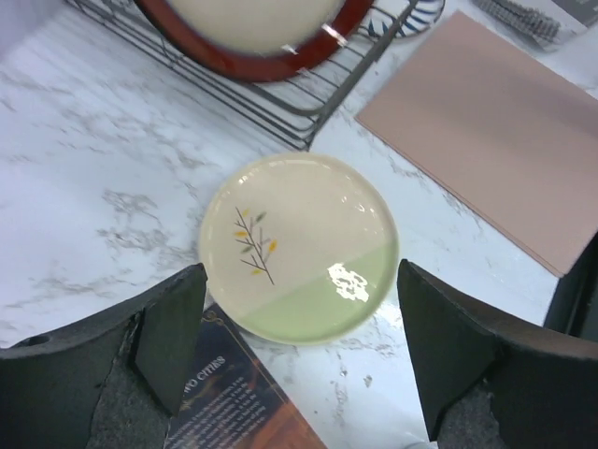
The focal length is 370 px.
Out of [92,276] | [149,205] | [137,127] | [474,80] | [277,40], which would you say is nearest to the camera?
[277,40]

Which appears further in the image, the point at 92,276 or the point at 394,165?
the point at 394,165

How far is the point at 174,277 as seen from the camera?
0.412 ft

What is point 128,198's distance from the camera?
1.312 ft

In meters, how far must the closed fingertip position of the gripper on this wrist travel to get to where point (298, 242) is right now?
0.245

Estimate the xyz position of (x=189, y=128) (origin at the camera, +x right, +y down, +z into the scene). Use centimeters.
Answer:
(-13.8, -11.6, 43.6)

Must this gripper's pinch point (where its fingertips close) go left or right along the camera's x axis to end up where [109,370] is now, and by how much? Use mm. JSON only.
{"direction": "left", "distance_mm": 39}

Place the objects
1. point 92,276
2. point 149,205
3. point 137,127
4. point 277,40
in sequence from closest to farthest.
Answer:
point 277,40 < point 92,276 < point 149,205 < point 137,127

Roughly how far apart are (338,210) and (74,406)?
358 mm

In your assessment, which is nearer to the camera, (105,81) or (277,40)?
(277,40)

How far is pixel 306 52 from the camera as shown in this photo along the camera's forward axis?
9.61 inches

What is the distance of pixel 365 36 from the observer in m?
0.499

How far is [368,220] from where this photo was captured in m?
0.409

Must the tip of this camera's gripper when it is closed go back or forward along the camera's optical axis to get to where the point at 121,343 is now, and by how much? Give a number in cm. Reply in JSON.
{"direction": "back", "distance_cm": 6.9}

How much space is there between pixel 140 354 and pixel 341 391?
0.304 meters

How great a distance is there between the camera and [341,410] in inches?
13.73

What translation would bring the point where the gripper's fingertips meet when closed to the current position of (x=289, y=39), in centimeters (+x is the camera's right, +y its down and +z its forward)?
(-0.8, -14.0, 8.8)

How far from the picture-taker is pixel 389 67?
1.619ft

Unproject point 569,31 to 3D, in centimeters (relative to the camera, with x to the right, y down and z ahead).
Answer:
(37.1, -27.2, 50.8)

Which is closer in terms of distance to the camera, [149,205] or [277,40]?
[277,40]

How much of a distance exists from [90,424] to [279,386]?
285 mm

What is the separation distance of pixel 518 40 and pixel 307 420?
579 mm

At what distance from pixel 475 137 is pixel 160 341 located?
465 mm

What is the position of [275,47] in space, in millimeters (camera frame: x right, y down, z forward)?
(-19, -116, 236)

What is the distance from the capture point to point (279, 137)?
439 millimetres

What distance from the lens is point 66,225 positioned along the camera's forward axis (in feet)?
1.261

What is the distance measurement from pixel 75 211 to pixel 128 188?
0.059 metres
